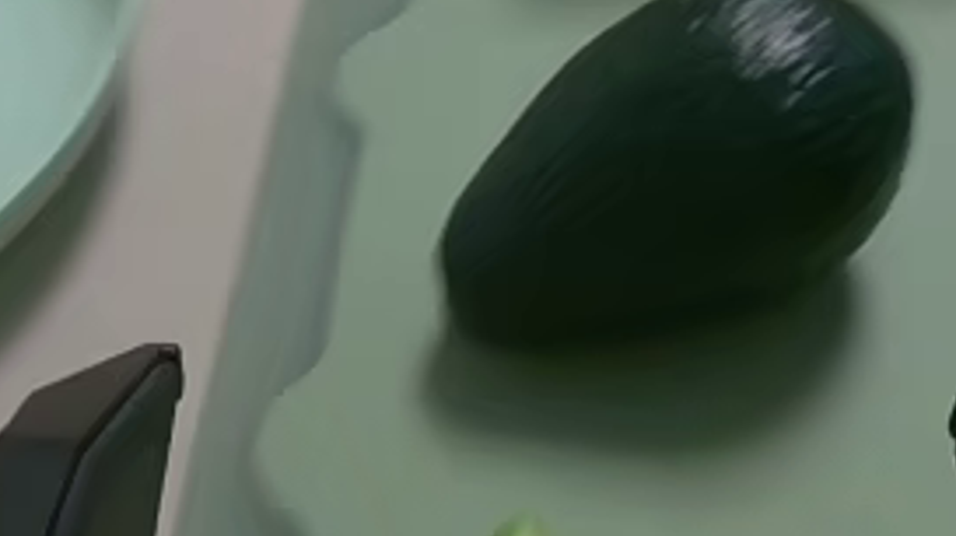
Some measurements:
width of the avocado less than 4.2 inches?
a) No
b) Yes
b
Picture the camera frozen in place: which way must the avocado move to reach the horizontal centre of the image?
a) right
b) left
b
